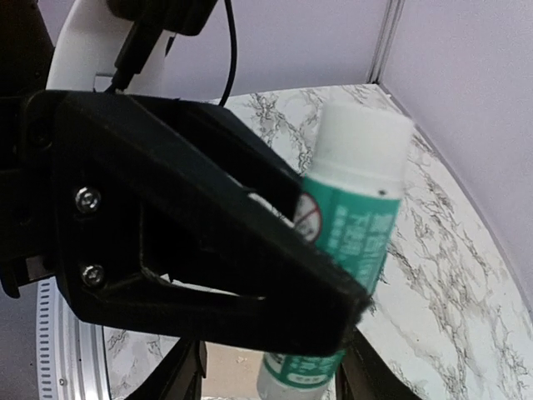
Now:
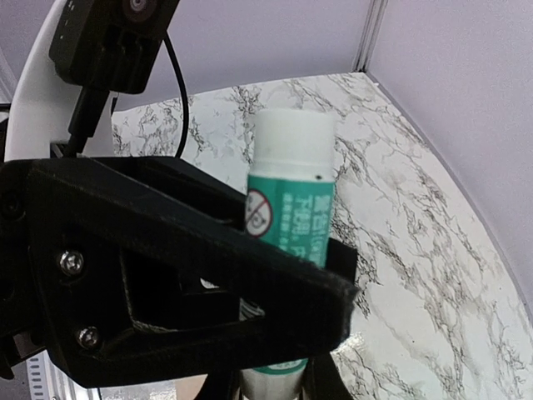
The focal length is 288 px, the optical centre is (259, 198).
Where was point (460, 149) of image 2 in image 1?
[467, 158]
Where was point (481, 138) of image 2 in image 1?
[488, 147]
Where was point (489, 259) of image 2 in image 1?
[494, 265]
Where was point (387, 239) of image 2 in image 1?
[395, 241]
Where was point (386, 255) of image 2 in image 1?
[393, 256]
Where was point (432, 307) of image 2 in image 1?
[437, 307]
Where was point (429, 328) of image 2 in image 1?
[433, 328]
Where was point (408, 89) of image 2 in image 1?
[419, 100]
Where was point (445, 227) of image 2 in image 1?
[451, 232]
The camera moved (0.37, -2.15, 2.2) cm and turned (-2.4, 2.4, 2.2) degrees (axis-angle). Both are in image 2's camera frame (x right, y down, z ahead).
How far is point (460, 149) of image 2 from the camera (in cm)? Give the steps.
Same point in image 1: (467, 158)
Lens distortion: too large to triangulate
Depth by eye ≈ 50.5 cm
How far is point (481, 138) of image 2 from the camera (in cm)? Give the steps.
Same point in image 1: (488, 147)
Lens distortion: too large to triangulate
Depth by eye ≈ 44.3 cm
